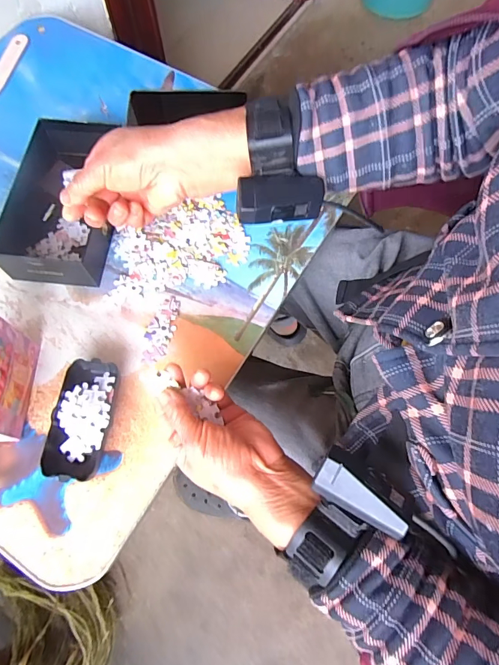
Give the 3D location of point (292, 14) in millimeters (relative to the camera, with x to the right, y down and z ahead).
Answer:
(143, -1075, 1374)

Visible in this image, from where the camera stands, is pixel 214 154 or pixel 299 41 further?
pixel 299 41

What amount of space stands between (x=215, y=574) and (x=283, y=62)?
4.684 feet

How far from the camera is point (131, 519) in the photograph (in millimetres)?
354

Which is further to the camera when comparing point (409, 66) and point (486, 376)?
point (409, 66)

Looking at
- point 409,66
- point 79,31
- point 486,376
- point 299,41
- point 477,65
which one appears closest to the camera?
point 486,376

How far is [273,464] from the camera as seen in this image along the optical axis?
310 millimetres

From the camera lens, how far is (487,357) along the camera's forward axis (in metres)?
0.21

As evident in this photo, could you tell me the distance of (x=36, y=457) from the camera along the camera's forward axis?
0.37 meters

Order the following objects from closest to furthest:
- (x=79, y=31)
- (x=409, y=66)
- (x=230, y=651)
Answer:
(x=409, y=66), (x=79, y=31), (x=230, y=651)

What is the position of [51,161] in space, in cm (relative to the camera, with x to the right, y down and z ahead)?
(-23.4, -20.2, 47.2)

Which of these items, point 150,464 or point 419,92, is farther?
point 150,464

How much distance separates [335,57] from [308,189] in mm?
1218

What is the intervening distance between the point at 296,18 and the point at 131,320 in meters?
1.42

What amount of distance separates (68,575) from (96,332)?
8.87 inches

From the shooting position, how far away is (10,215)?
44.4 centimetres

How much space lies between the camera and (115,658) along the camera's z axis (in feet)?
2.27

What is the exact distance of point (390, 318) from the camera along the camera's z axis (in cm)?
31.8

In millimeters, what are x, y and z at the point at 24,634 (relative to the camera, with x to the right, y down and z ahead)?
(-400, 538, 693)

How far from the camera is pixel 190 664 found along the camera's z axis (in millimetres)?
707

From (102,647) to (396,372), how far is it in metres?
0.74

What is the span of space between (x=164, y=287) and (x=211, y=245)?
0.07m

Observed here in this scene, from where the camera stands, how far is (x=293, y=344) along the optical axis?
0.94 meters
